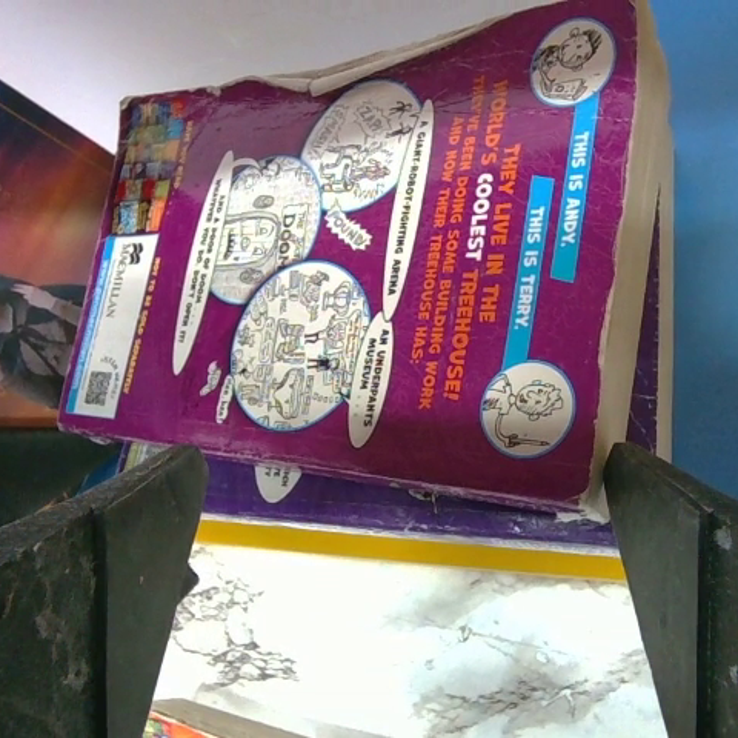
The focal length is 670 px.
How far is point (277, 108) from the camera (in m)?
0.222
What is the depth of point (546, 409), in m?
0.152
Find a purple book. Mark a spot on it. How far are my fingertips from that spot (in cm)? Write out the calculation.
Where the fingertips would meet: at (400, 456), depth ≈ 14.9 cm
Purple book: at (365, 311), depth ≈ 18.3 cm
Forward = object depth − fingertip depth = 18.3 − 14.9 = 3.4 cm
Right of the fingertips ≈ -1.1 cm
Down from the fingertips ≈ -3.5 cm
Straight-line distance = √(forward² + right² + down²) = √(3.4² + (-1.1)² + (-3.5)²) = 5.0 cm
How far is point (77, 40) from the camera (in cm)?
46.0
